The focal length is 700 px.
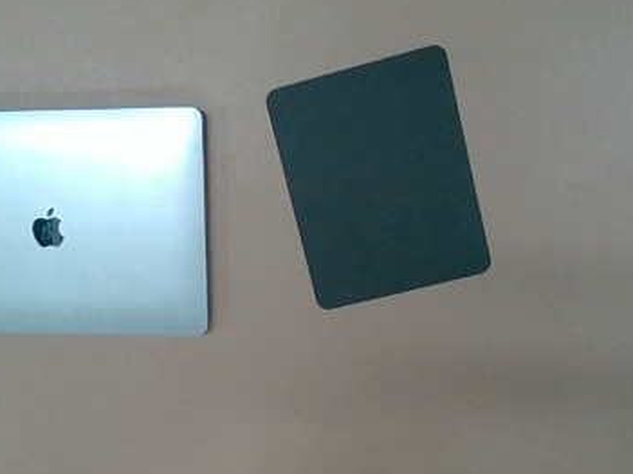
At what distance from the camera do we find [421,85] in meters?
0.637

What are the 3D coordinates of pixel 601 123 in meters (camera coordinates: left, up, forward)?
(-0.250, 0.099, 0.639)

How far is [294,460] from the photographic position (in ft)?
2.216

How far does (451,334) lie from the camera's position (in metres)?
0.660

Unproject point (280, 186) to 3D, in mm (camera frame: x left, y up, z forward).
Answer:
(34, 46, 648)

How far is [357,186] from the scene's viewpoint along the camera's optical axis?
0.647 m

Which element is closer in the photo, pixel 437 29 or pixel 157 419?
pixel 437 29

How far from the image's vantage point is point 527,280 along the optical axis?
25.73 inches

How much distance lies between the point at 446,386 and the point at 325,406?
0.117 meters

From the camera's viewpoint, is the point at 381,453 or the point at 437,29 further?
the point at 381,453

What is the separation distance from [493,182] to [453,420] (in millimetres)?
227

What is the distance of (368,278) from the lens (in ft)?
2.148

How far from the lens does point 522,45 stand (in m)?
0.633

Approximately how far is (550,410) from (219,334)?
323mm

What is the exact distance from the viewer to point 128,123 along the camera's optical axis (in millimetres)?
635

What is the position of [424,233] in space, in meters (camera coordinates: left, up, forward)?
(-0.098, 0.002, 0.650)

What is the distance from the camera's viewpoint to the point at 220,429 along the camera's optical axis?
2.210 ft

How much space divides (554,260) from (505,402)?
0.141 m

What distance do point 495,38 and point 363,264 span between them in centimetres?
22.8

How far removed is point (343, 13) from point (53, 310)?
38.6 cm
